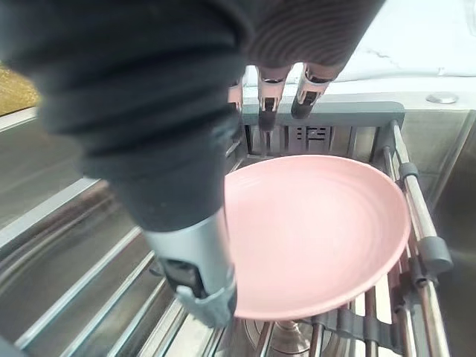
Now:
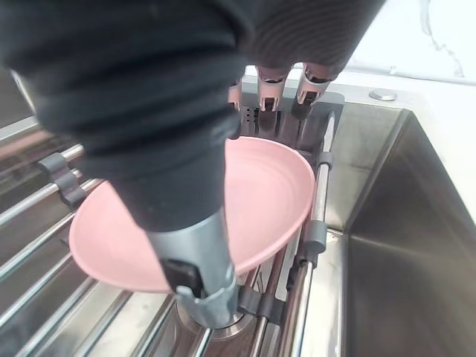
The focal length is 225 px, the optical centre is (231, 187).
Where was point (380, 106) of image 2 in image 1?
[443, 110]
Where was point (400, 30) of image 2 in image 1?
[443, 33]
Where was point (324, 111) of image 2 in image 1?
[383, 121]
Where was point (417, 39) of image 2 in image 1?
[462, 39]
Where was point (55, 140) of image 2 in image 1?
hidden
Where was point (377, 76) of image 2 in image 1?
[425, 80]
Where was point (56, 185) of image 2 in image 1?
hidden
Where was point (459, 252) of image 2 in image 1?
out of view
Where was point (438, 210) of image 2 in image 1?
out of view
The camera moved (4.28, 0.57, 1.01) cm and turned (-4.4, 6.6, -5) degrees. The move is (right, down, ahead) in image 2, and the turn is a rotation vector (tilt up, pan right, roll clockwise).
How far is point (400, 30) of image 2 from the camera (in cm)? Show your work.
Match in image 1: (443, 33)
Lens distortion: too large to triangulate
Depth by eye ~ 31.7 cm
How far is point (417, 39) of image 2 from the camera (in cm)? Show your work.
Match in image 1: (462, 39)
Lens distortion: too large to triangulate
Depth by eye ~ 31.5 cm
